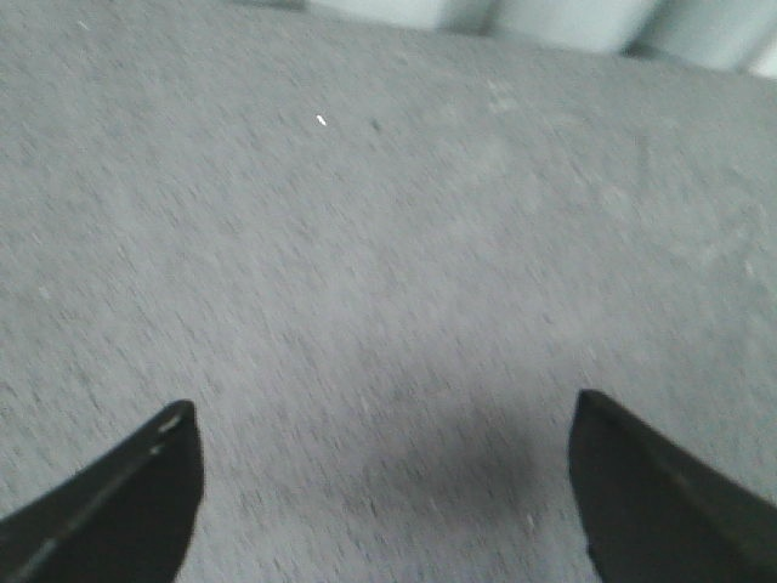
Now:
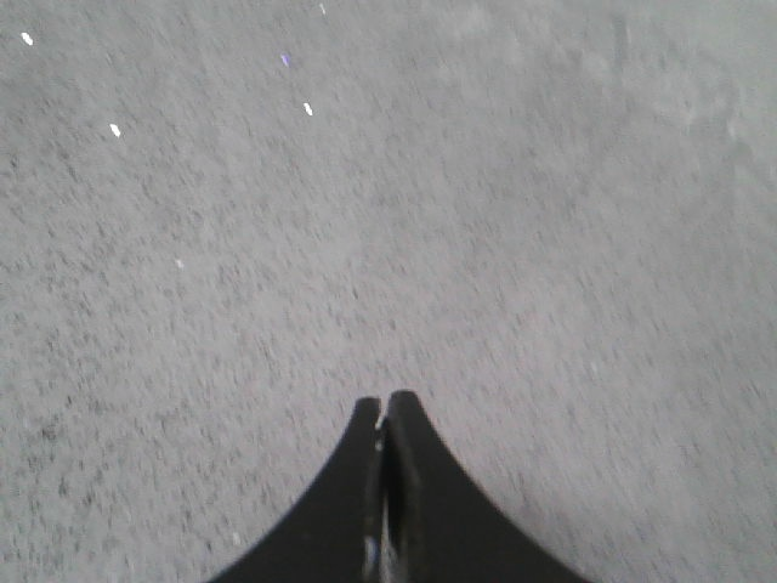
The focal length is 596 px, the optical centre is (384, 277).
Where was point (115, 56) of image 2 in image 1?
[123, 240]
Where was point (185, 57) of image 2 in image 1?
[194, 233]
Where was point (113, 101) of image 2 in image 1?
[126, 301]
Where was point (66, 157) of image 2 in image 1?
[85, 381]
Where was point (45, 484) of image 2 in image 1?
out of view
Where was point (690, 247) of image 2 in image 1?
[702, 421]
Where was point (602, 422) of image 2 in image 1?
out of view
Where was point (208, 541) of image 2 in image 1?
out of view
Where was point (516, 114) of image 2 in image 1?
[531, 267]
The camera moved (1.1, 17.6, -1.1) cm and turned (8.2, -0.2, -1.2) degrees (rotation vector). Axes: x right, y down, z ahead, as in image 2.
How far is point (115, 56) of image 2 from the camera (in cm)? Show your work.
In image 1: (123, 240)
Lens distortion: small
Without the rotation = (123, 240) rotated by (-8.2, 0.2, 1.2) degrees = (125, 320)
Shift in y = 320 - 56 = 264 px
Pixels from centre = 320 - 277 = 43 px
Depth = (focal length * move down - pixels from centre * move ahead) / shift = (596 * 17.6 - 43 * (-1.1)) / 264 = (10489.6 - (-47.3)) / 264 = 10536.9 / 264 = 39.9 cm
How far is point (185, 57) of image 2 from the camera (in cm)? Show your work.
In image 1: (194, 233)
Lens distortion: small
Without the rotation = (194, 233) rotated by (-8.2, 0.2, 1.2) degrees = (197, 314)
Shift in y = 314 - 57 = 257 px
Pixels from centre = 314 - 277 = 37 px
Depth = (focal length * move down - pixels from centre * move ahead) / shift = (596 * 17.6 - 37 * (-1.1)) / 257 = (10489.6 - (-40.7)) / 257 = 10530.3 / 257 = 41.0 cm
